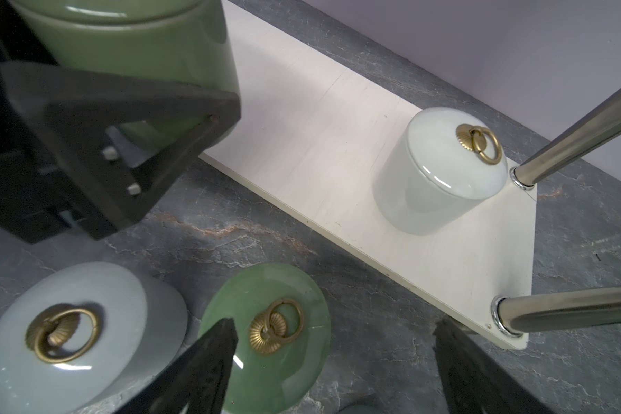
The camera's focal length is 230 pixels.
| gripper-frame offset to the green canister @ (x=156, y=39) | left 75 mm, up 101 mm, forward 53 mm |
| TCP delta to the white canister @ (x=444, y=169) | right 70 mm, up 39 mm, forward 79 mm |
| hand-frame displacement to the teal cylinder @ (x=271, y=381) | left 34 mm, down 52 mm, forward 11 mm |
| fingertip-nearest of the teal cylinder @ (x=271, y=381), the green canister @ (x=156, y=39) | the teal cylinder |
